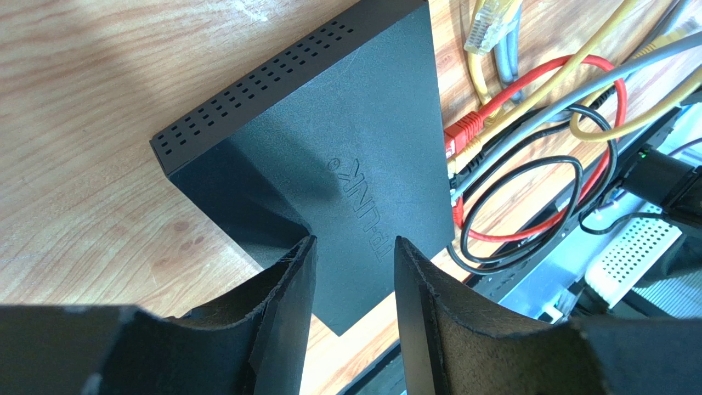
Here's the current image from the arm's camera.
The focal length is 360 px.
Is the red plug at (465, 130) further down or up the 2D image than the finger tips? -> up
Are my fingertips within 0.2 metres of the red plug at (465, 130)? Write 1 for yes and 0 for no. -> 1
